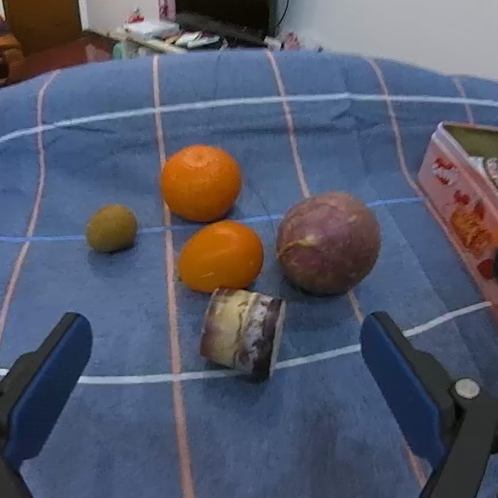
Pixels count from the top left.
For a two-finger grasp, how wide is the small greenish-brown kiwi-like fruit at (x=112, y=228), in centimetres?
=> 2.9
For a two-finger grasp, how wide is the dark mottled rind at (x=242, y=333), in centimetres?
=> 2.8
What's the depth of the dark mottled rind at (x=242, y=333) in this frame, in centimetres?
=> 12.5
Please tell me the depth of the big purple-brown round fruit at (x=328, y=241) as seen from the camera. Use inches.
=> 5.6
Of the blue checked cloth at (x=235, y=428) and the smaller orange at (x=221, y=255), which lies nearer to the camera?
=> blue checked cloth
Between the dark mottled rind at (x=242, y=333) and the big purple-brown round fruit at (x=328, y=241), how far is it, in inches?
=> 2.1
